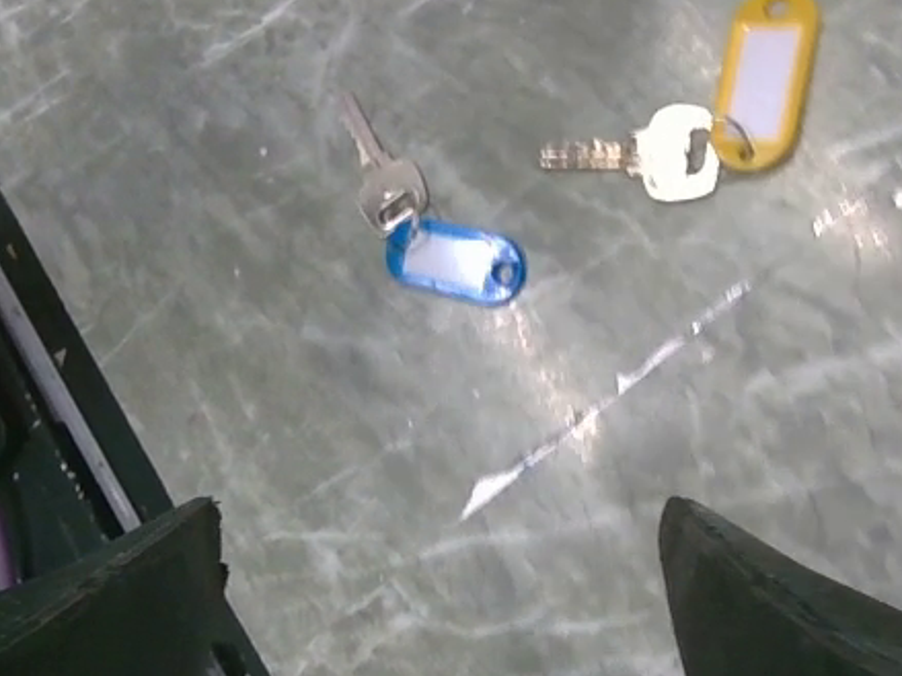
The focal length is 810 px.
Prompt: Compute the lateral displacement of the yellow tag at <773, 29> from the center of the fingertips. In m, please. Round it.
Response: 0.08 m to the right

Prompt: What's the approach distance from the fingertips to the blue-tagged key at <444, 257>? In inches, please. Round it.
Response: 5 in

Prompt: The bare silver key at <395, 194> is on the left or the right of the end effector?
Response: left

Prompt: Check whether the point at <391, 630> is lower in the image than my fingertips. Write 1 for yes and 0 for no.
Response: 1

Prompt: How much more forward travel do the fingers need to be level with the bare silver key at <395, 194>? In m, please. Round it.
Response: 0.14 m

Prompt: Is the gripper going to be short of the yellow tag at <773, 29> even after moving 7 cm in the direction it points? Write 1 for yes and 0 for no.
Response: 1

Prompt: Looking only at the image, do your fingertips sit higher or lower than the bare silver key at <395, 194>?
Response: lower

